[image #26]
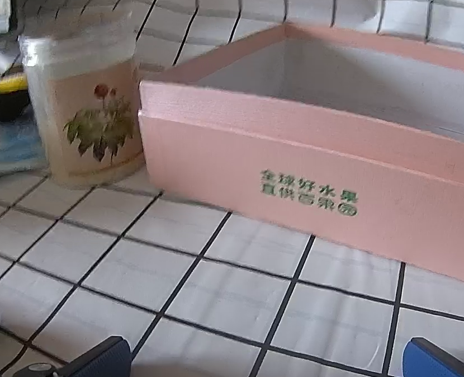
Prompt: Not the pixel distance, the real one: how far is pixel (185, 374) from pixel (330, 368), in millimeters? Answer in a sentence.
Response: A straight line from pixel (185, 374) to pixel (330, 368) would be 54 millimetres long.

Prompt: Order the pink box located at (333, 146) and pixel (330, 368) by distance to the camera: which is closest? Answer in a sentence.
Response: Looking at the pink box located at (333, 146) and pixel (330, 368), the camera sits closer to pixel (330, 368).

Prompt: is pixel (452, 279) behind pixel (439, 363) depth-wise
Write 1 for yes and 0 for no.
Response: 1

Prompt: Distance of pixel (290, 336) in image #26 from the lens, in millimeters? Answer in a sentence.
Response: Pixel (290, 336) in image #26 appears at a camera distance of 155 millimetres.

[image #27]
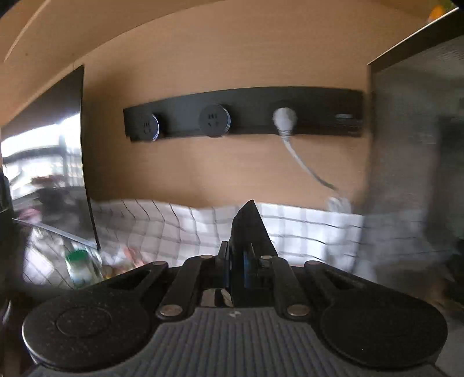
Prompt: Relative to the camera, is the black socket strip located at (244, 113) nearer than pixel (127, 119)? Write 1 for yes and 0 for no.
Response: 1

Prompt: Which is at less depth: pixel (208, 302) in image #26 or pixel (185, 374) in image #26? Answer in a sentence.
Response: Comparing pixel (208, 302) in image #26 with pixel (185, 374) in image #26, the nearer to the camera is pixel (185, 374) in image #26.

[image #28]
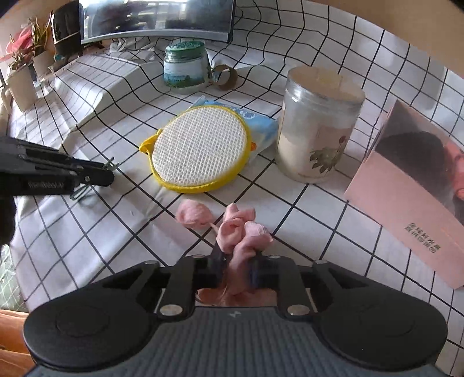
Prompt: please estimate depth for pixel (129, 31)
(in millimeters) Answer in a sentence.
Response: Along the camera's viewing axis, pixel (129, 31) is 359 millimetres out.

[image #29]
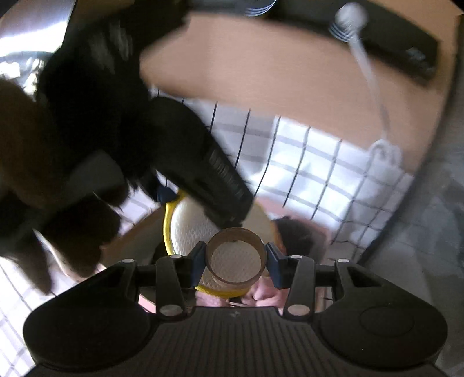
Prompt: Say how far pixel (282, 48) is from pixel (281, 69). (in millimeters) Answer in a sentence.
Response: Pixel (282, 48) and pixel (281, 69) sit about 33 millimetres from each other.

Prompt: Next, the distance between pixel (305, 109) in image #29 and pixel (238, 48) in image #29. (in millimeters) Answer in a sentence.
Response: Measured point to point, pixel (305, 109) in image #29 and pixel (238, 48) in image #29 are 129 millimetres apart.

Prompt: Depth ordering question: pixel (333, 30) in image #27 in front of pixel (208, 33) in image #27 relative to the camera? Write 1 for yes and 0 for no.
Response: 1

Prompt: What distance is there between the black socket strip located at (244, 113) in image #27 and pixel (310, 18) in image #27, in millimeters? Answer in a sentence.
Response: As the crow flies, the black socket strip located at (244, 113) in image #27 to pixel (310, 18) in image #27 is 231 millimetres.

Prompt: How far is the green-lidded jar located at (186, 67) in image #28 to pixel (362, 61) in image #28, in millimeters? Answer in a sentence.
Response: Between the green-lidded jar located at (186, 67) in image #28 and pixel (362, 61) in image #28, the distance is 281 millimetres.

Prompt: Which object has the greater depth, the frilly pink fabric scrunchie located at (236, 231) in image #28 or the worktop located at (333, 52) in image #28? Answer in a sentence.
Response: Of the frilly pink fabric scrunchie located at (236, 231) in image #28 and the worktop located at (333, 52) in image #28, the one with the larger depth is the worktop.

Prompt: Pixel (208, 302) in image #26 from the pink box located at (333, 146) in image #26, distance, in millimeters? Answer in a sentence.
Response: Measured in 3D, the distance from pixel (208, 302) in image #26 to the pink box located at (333, 146) in image #26 is 86 millimetres.

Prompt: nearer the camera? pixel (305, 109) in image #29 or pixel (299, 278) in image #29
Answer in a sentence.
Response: Of pixel (305, 109) in image #29 and pixel (299, 278) in image #29, the lower depth value goes to pixel (299, 278) in image #29.

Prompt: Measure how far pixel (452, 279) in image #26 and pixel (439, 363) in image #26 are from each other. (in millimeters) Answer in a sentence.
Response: Between pixel (452, 279) in image #26 and pixel (439, 363) in image #26, the distance is 93 millimetres.

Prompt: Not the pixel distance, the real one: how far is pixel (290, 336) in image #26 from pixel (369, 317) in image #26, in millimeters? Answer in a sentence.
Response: In the real scene, pixel (290, 336) in image #26 and pixel (369, 317) in image #26 are separated by 35 millimetres, point to point.

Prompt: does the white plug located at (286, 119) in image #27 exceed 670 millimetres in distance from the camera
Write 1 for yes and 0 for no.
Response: 0

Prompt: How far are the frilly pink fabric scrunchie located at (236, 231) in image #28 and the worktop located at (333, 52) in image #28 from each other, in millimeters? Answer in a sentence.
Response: The worktop located at (333, 52) in image #28 lies at a distance from the frilly pink fabric scrunchie located at (236, 231) in image #28 of about 331 millimetres.

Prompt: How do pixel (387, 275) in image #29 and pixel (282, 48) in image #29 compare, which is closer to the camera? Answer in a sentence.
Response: For pixel (387, 275) in image #29 versus pixel (282, 48) in image #29, closer to the camera is pixel (387, 275) in image #29.

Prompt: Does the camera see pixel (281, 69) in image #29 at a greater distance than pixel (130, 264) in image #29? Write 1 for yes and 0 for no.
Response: 1

